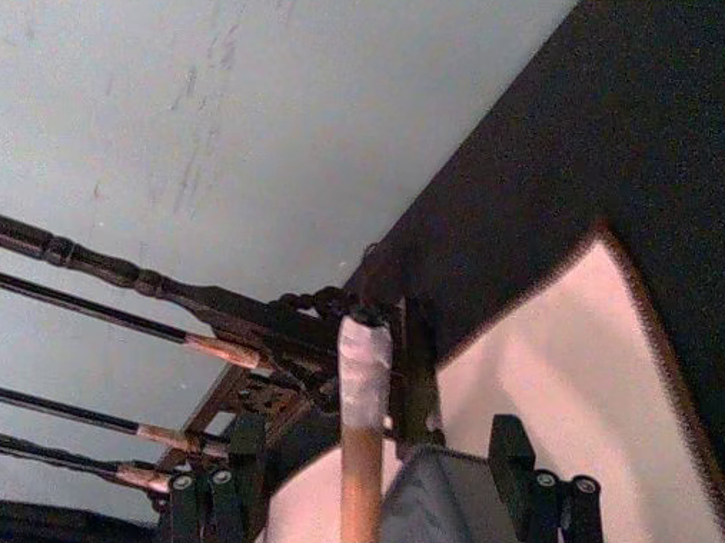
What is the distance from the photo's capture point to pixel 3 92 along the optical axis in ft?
1.190

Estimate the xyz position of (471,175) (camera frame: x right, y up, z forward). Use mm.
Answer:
(69, 62, 359)

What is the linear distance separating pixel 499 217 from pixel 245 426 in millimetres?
205

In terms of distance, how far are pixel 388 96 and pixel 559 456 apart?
24.5 centimetres

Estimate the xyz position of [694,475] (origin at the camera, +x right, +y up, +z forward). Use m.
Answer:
(0.099, -0.061, 0.170)

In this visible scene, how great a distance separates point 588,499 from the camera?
0.132 meters

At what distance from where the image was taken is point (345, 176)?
16.47 inches

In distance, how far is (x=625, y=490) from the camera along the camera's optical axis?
0.190m

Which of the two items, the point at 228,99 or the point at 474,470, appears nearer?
the point at 474,470

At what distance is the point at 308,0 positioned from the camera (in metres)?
0.318

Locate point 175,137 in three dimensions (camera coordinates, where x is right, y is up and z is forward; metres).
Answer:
(-0.133, 0.095, 0.392)

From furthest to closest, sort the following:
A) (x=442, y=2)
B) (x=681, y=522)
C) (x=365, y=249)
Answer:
(x=365, y=249) → (x=442, y=2) → (x=681, y=522)

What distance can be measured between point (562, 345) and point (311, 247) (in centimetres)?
27.8

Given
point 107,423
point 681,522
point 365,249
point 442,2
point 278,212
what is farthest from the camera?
point 365,249

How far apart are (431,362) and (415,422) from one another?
0.042m

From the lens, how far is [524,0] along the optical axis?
1.044ft

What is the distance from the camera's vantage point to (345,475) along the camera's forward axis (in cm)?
17.6

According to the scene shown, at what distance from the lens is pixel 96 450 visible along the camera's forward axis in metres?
0.805

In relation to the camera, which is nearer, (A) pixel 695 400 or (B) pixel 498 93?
(A) pixel 695 400

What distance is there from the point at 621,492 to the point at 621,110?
162 millimetres

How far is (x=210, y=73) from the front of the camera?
35.4cm

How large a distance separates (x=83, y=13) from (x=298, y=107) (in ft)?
0.455

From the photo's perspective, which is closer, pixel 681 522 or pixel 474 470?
pixel 681 522
